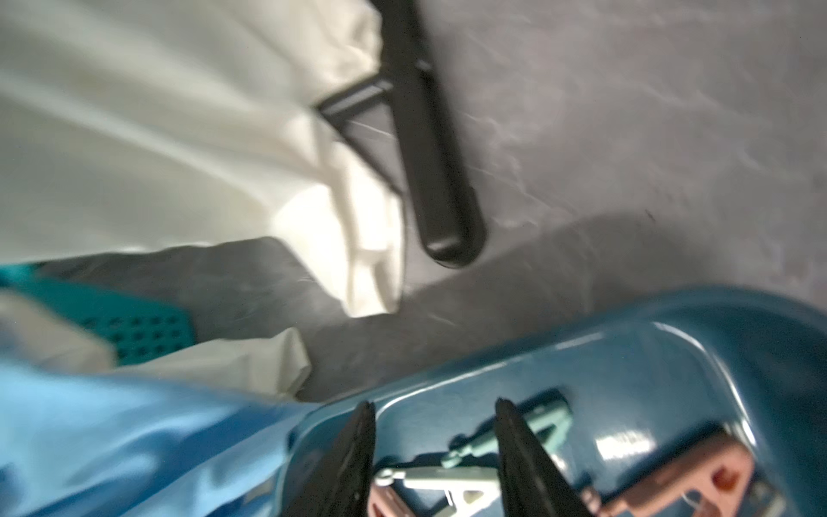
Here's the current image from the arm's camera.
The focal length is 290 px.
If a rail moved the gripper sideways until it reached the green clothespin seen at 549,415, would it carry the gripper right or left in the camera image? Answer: Right.
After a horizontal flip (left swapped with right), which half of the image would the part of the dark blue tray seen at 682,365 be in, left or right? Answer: Left.
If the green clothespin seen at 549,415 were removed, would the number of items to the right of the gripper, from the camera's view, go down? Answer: Yes.
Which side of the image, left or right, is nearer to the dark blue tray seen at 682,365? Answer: Right.
